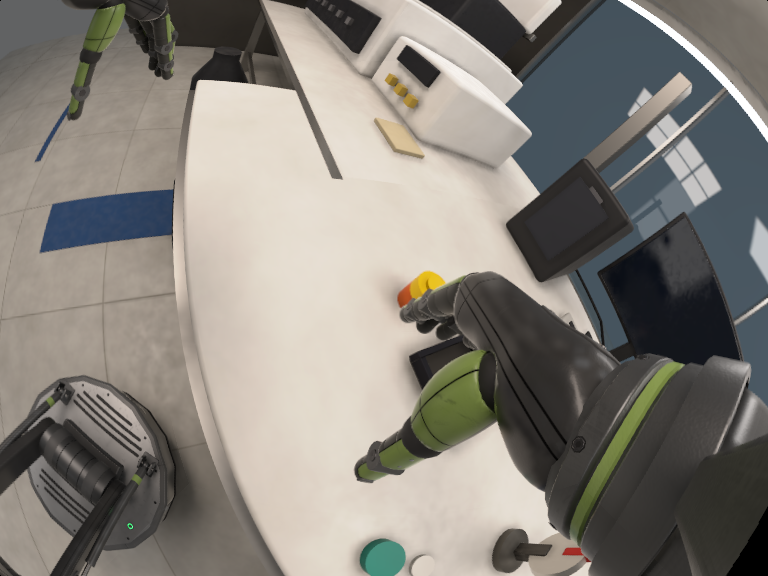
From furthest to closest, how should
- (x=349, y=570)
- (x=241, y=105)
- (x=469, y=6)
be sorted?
1. (x=469, y=6)
2. (x=241, y=105)
3. (x=349, y=570)

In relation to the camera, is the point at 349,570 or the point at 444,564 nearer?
the point at 349,570

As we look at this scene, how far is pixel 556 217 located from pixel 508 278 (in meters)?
0.282

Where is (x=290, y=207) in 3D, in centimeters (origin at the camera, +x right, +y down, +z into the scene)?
(-17.5, -15.1, 50.9)

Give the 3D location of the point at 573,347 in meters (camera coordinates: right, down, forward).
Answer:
(0.055, 0.017, 0.070)

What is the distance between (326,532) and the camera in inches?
10.83

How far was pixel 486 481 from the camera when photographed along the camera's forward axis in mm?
431

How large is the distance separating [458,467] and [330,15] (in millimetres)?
2112

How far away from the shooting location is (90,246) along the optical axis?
2.595 feet

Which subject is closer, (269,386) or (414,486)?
(269,386)

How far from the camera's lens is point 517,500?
43.8cm

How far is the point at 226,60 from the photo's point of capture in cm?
75.7

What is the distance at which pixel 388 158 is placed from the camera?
0.787 meters

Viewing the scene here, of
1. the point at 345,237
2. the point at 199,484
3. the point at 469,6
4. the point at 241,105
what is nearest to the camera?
the point at 345,237

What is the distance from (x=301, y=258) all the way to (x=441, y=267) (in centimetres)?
32.8

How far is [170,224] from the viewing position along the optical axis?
3.496 feet

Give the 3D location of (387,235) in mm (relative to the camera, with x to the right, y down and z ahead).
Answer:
(7, -112, 610)

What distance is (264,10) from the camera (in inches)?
47.17

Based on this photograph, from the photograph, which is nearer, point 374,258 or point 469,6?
point 374,258

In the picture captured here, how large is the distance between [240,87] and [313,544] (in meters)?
1.028

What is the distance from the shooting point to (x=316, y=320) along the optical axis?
429 mm

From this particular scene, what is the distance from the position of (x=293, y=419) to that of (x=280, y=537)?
0.539ft

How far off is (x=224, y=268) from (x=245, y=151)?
296 millimetres
